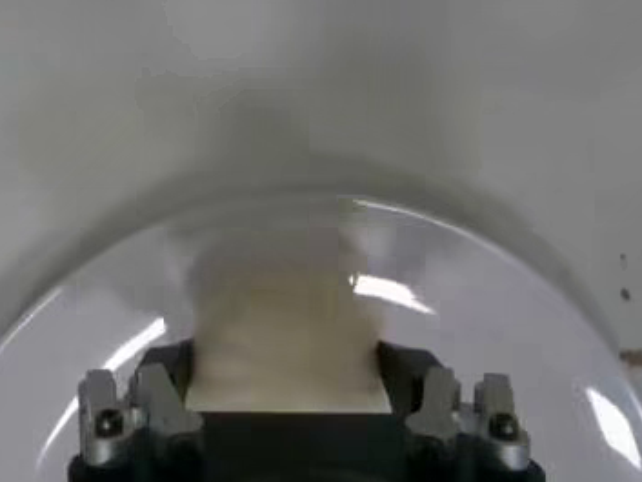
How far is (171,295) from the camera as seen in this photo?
24.7 centimetres

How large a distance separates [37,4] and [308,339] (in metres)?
0.196

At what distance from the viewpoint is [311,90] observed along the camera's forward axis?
11.19 inches

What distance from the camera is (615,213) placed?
0.316 m

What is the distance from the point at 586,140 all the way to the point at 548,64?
43mm

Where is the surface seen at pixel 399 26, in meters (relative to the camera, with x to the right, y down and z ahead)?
(0.038, -0.106, 0.295)

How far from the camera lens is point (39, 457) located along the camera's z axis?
23.9 cm

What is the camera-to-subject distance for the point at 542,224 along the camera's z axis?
30.7 centimetres

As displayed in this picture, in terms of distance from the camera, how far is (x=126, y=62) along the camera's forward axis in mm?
265

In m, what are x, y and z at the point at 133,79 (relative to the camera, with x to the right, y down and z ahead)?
(-0.087, -0.075, 0.266)

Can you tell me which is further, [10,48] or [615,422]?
[615,422]

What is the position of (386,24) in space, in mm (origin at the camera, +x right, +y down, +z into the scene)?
(31, -107, 294)

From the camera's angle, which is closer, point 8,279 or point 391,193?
point 8,279

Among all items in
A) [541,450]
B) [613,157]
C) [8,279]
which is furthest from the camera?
[613,157]

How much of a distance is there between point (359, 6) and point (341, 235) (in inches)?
4.63

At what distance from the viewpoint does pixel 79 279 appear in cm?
23.9

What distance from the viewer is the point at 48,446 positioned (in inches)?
9.49

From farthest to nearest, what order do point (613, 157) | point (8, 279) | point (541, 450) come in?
point (613, 157) > point (541, 450) > point (8, 279)

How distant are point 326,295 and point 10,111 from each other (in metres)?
0.164

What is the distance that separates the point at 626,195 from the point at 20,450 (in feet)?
1.015

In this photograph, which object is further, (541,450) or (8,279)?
(541,450)

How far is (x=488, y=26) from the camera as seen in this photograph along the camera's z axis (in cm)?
30.6
